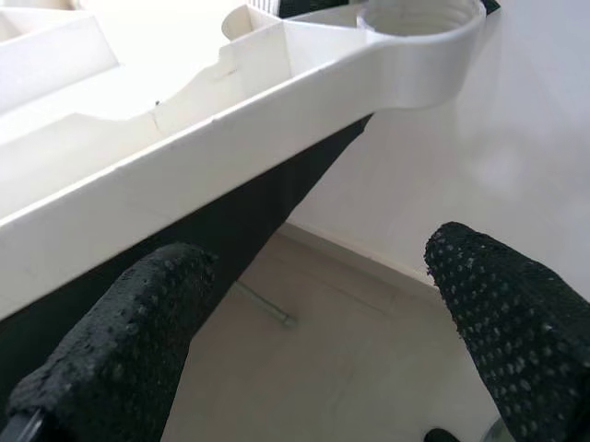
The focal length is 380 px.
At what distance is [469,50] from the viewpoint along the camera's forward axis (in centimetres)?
18.8

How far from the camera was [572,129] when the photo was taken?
1.544 feet

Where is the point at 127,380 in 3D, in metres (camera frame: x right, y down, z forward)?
(-0.027, 0.026, 0.060)

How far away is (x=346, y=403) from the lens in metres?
0.799

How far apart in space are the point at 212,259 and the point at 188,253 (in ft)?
0.045

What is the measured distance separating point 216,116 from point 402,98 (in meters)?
0.100

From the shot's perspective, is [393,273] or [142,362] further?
[393,273]

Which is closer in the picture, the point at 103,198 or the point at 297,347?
the point at 103,198

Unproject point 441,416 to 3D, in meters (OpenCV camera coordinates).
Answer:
(0.297, 0.409, 0.780)

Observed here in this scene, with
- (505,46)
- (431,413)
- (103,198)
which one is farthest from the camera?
(431,413)

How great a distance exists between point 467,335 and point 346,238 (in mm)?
807

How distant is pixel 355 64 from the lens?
0.555 ft

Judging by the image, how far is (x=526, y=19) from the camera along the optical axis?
425 mm

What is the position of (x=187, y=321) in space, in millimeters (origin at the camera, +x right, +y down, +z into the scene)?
(-25, 23, 83)

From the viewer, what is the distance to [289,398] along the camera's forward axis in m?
0.807

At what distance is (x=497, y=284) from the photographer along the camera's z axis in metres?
0.073

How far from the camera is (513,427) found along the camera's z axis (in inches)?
2.73

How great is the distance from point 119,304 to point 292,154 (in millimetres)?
127

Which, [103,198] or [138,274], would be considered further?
[103,198]

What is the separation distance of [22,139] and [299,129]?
0.118m

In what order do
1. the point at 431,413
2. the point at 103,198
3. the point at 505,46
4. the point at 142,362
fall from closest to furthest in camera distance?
the point at 142,362 → the point at 103,198 → the point at 505,46 → the point at 431,413

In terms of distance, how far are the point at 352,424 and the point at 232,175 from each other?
771 millimetres

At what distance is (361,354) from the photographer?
84.8cm
